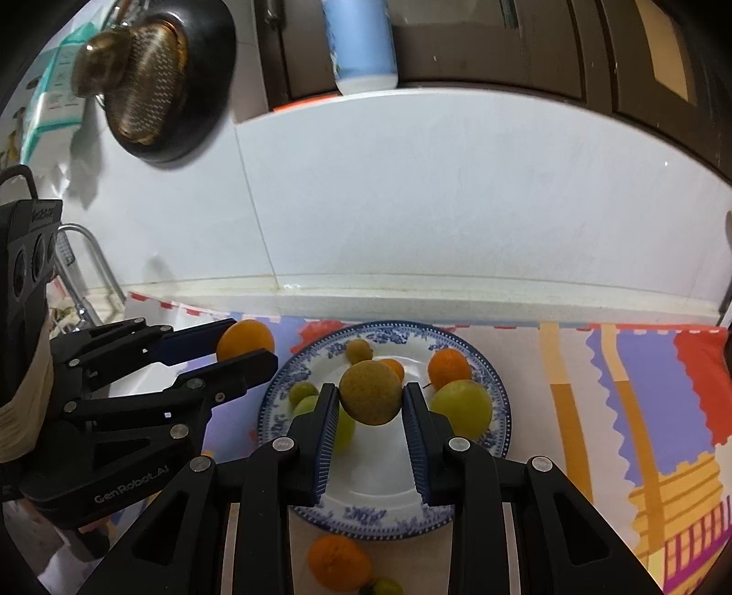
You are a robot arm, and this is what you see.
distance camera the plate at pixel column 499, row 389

Looks like 22.5cm.

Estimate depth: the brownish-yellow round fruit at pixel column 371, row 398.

10.7cm, roughly.

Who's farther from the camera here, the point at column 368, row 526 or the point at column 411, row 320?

The point at column 411, row 320, I'd say.

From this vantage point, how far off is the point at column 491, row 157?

Depth: 19.9cm.

